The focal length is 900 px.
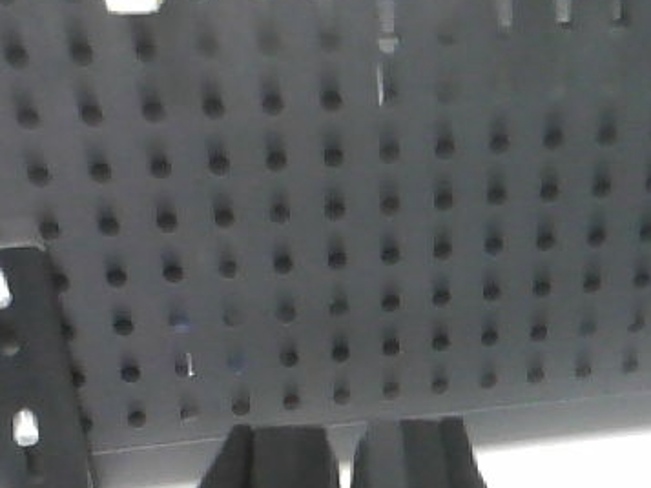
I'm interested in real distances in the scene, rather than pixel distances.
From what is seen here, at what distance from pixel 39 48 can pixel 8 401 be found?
0.104 m

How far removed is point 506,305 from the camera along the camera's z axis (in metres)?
0.278

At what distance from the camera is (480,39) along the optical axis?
9.67 inches

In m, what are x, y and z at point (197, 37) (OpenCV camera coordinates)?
(-0.033, -0.054, 0.235)

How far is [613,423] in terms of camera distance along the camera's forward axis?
302 mm

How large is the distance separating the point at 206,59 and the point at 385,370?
0.364 feet

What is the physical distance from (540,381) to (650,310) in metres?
0.041

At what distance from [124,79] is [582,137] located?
0.425 ft

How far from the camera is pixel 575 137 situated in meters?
0.260

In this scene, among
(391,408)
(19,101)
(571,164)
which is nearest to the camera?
(19,101)

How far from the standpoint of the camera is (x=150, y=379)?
0.894 feet

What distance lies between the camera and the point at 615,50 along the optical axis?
25.1 cm

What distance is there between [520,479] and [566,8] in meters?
0.150

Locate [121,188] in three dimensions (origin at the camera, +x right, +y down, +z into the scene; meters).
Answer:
(-0.056, -0.015, 0.248)

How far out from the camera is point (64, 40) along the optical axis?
23.1 cm

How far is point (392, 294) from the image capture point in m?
0.272

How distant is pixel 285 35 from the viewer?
238mm

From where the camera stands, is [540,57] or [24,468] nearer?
[540,57]

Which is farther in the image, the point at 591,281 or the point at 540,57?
the point at 591,281

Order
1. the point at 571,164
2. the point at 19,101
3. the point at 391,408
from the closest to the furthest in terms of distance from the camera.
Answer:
the point at 19,101 → the point at 571,164 → the point at 391,408

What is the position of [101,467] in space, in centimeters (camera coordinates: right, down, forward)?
(-7.0, 7.0, 28.3)

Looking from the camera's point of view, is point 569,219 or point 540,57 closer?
point 540,57

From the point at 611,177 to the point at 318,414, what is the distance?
0.116 metres
